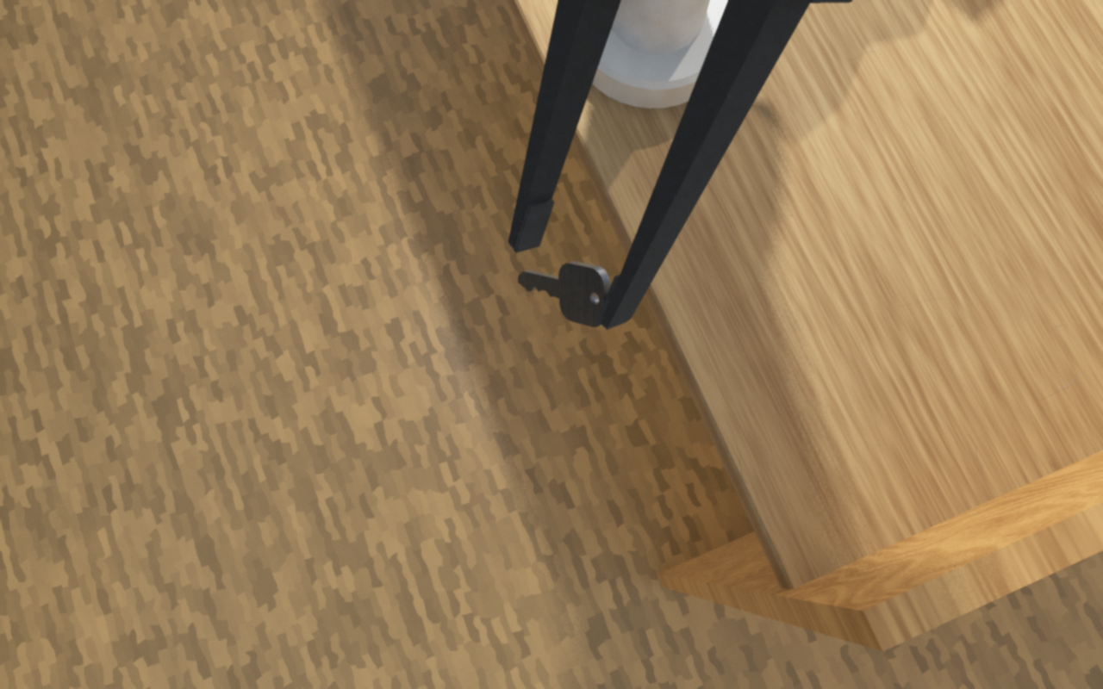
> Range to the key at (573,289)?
0.30m.
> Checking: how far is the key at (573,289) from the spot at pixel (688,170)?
0.07m.
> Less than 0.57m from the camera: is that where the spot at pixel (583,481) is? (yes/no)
No.
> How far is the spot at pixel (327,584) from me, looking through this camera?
1.25m.
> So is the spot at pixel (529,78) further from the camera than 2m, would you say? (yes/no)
No.
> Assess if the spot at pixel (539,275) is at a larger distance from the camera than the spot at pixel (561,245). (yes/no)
No.
